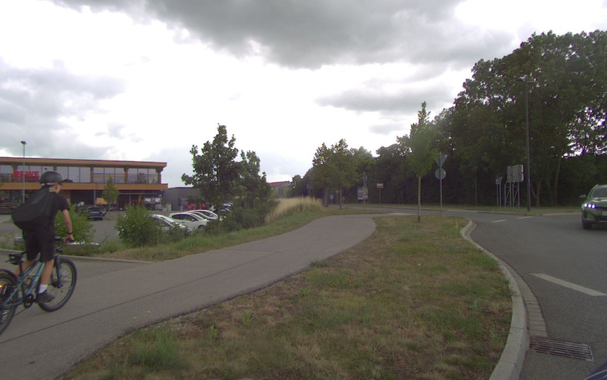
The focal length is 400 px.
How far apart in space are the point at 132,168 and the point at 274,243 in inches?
2535

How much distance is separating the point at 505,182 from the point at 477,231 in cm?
3368

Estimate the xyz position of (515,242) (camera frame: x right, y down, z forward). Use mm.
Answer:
(5698, 1358, 11108)

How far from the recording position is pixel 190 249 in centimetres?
965

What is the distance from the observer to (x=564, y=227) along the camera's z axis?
570 inches

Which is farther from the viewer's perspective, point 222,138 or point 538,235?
point 222,138

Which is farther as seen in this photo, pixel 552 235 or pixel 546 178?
pixel 546 178

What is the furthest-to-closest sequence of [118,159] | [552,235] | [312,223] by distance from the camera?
[118,159]
[312,223]
[552,235]

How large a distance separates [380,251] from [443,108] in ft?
213

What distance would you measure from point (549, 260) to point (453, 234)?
3470 millimetres

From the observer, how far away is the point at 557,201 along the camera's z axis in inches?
1609

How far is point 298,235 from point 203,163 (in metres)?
8.74

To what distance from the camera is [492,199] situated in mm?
46130

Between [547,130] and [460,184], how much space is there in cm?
1044

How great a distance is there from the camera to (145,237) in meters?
12.4

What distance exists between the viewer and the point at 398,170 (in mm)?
64876

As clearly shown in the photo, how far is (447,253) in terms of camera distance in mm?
8652

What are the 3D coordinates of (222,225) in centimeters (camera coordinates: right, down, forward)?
(-465, 198, 2245)

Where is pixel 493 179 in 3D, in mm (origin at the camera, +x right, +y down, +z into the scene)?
(20390, -1069, 44113)

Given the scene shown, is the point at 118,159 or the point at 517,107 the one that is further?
the point at 118,159

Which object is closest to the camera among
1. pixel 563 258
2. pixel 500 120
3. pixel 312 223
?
pixel 563 258

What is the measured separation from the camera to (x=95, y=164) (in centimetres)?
6456

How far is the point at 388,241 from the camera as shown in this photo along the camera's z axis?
10567mm
